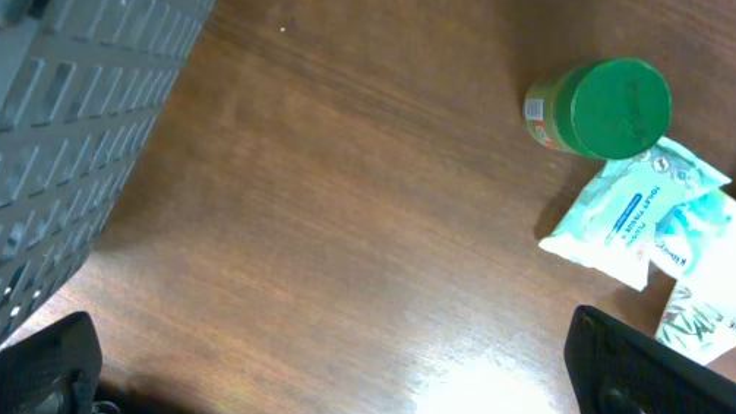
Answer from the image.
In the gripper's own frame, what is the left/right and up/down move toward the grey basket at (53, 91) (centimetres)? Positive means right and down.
[-10.4, -2.1]
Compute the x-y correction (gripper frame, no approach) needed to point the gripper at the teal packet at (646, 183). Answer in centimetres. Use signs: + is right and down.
[22.8, 9.1]
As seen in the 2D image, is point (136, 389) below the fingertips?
Yep
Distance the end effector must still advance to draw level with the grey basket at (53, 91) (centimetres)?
9.8
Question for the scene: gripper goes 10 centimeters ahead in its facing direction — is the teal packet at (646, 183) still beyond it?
Yep
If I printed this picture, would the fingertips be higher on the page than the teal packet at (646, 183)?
Nope
